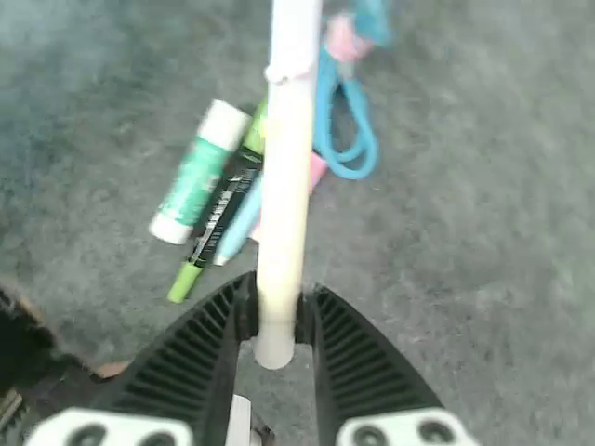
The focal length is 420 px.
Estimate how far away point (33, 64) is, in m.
0.229
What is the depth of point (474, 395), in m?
0.278
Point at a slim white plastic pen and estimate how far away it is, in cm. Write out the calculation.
Pixel: (289, 167)
Opposite edges: (262, 182), (308, 185)
Size in pixels = sqrt((308 - 262)**2 + (185 - 182)**2) = 46 px
True size ~ 1.4 cm
Depth = focal length * true size / size in pixels = 420 * 1.4 / 46 = 12.8 cm
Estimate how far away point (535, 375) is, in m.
0.280
